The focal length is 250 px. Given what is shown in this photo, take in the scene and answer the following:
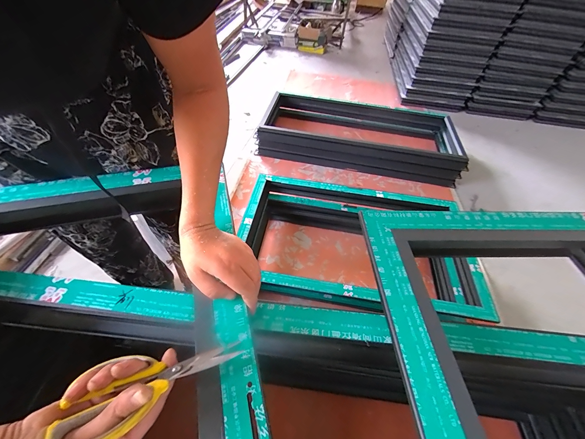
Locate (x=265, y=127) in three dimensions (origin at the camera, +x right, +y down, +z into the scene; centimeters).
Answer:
(-17.1, -58.9, 161.4)

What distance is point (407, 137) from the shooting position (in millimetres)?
2018

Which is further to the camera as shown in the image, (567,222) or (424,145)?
(424,145)

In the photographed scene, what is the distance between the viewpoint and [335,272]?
1.147m

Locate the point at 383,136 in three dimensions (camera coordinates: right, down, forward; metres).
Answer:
(0.699, -0.637, 1.938)

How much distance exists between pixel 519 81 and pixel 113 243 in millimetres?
2961

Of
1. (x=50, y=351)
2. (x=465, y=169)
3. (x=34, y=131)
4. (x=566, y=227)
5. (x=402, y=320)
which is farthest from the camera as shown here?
(x=465, y=169)

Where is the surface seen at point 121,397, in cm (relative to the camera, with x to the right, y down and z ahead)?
(-14.5, 15.0, 21.4)

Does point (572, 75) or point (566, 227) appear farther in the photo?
point (572, 75)

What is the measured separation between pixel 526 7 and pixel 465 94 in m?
0.675

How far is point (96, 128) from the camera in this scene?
407 millimetres

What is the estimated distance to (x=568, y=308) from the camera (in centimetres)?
112.3

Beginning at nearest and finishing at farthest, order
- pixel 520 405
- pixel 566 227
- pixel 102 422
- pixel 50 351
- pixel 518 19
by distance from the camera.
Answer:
1. pixel 102 422
2. pixel 566 227
3. pixel 50 351
4. pixel 520 405
5. pixel 518 19

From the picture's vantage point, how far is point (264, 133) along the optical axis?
1.638 m

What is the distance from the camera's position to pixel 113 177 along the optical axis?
0.475m

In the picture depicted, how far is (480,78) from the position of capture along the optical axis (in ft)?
6.875

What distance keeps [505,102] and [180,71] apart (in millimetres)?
2811

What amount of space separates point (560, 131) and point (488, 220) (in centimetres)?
240.2

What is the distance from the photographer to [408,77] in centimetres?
224.1

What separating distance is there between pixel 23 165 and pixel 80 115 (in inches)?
6.21

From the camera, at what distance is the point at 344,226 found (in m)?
1.295

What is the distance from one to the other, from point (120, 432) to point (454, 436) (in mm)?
315

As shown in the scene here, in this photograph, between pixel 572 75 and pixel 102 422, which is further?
pixel 572 75
